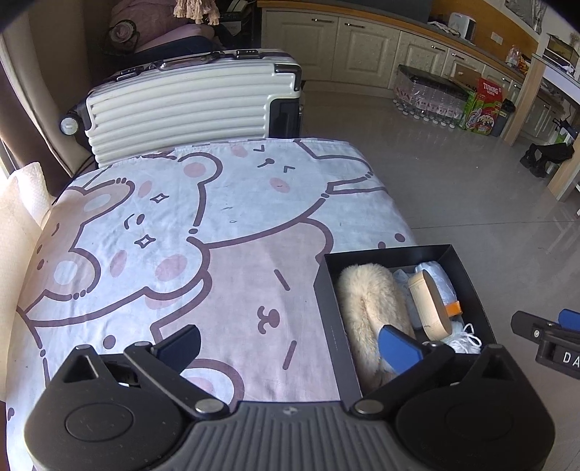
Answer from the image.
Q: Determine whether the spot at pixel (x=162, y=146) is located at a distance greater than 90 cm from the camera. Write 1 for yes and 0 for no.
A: 0
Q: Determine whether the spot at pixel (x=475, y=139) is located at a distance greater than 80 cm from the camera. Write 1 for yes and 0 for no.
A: 1
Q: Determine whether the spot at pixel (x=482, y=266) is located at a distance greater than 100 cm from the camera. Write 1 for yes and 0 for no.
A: 0
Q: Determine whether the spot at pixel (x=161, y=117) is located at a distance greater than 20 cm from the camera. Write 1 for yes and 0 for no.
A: 1
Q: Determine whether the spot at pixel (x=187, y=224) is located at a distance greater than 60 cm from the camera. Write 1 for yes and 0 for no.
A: 0
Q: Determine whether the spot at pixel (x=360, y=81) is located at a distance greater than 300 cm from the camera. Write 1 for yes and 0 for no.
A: 0
